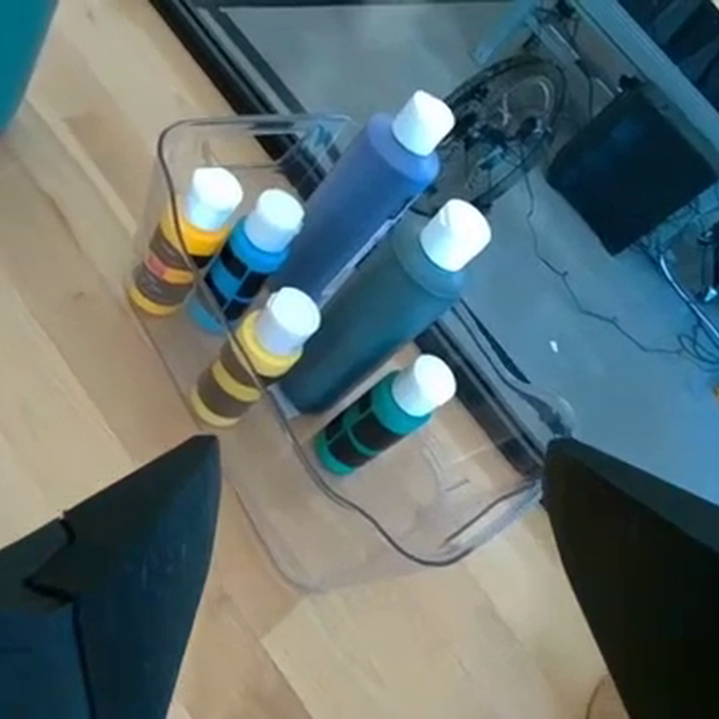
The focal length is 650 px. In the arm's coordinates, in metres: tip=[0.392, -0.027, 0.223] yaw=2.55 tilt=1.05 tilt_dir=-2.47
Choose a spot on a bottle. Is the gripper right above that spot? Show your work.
Bottle: at (396, 296)
Spot straight below the gripper: (98, 672)
Error right in the image ≈ 0.090 m
Error up in the image ≈ 0.163 m
Image right, in the arm's axes = (cos(yaw), sin(yaw)) = (cos(2.55), sin(2.55)) = (-0.830, 0.558)
Image up, in the arm's axes = (-sin(yaw), cos(yaw)) = (-0.558, -0.830)
Move = error right × image right + error up × image up = 0.090 × (-0.830, 0.558) + 0.163 × (-0.558, -0.830) = (-0.166, -0.085) m
Goal = tip + move = (0.392, -0.027) + (-0.166, -0.085) = (0.226, -0.112) m
Length of the move = √((-0.166)² + (-0.085)²) = 0.186 m
Lined up (within 0.02 m)? 0.186 ≥ 0.02, so no
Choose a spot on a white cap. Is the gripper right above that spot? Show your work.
White cap: at (422, 126)
Spot straight below the gripper: (98, 672)
Error right in the image ≈ 0.086 m
Error up in the image ≈ 0.250 m
Image right, in the arm's axes = (cos(yaw), sin(yaw)) = (cos(2.55), sin(2.55)) = (-0.830, 0.558)
Image up, in the arm's axes = (-sin(yaw), cos(yaw)) = (-0.558, -0.830)
Move = error right × image right + error up × image up = 0.086 × (-0.830, 0.558) + 0.250 × (-0.558, -0.830) = (-0.211, -0.160) m
Goal = tip + move = (0.392, -0.027) + (-0.211, -0.160) = (0.181, -0.187) m
Length of the move = √((-0.211)² + (-0.160)²) = 0.265 m
Lined up (within 0.02 m)? 0.265 ≥ 0.02, so no
